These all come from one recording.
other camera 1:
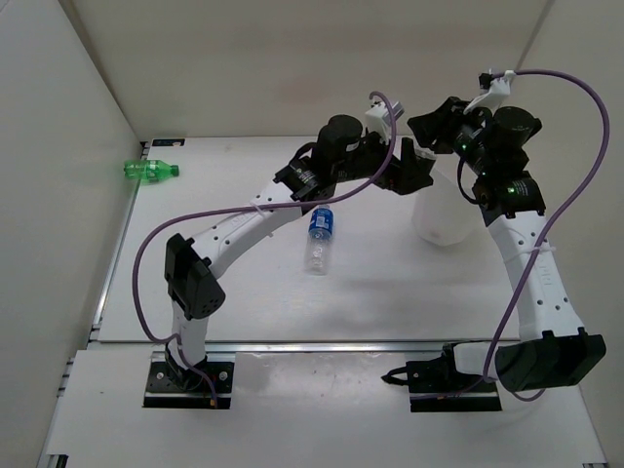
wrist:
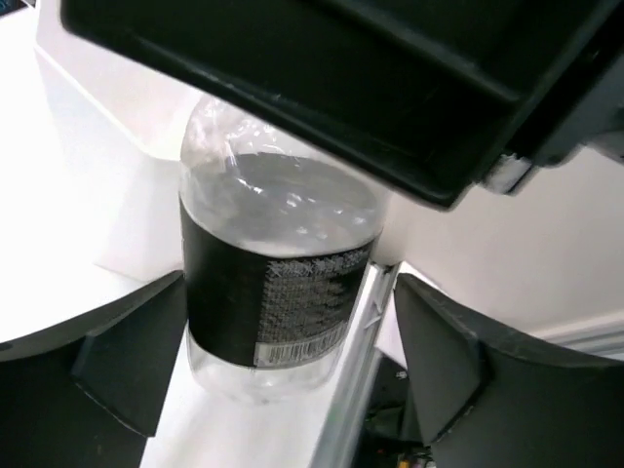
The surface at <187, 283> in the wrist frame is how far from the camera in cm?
12.5 cm
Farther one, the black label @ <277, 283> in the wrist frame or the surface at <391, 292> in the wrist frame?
the surface at <391, 292> in the wrist frame
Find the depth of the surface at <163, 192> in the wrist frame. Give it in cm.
27.2 cm
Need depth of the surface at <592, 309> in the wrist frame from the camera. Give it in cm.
62.1 cm
